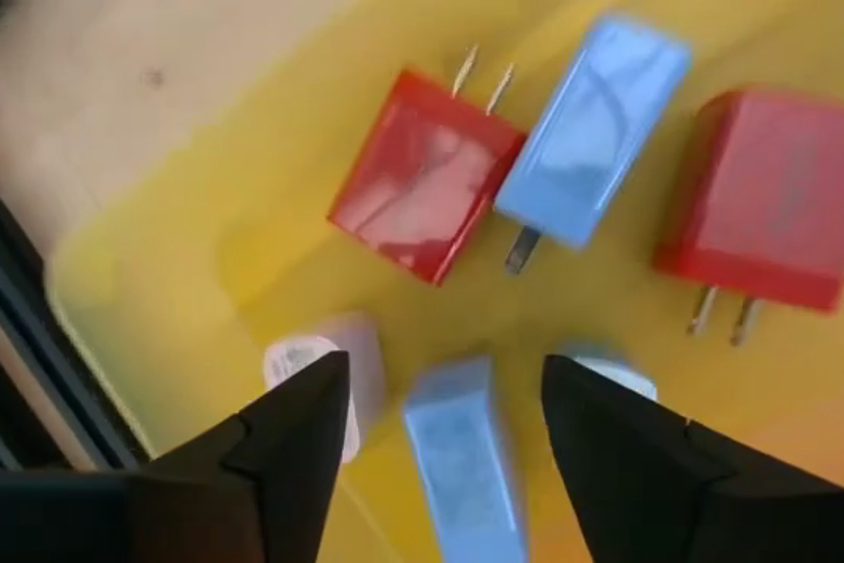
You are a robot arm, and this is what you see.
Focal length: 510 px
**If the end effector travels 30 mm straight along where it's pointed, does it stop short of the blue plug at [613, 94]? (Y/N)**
Y.

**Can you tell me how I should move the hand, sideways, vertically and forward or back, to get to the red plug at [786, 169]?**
Right: 96 mm / up: 39 mm / forward: 43 mm.

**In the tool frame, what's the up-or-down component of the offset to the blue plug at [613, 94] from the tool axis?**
Up: 58 mm.

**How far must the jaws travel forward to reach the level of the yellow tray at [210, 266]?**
103 mm.

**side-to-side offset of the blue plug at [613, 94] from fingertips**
Right: 45 mm.

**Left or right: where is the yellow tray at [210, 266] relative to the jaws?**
Left.

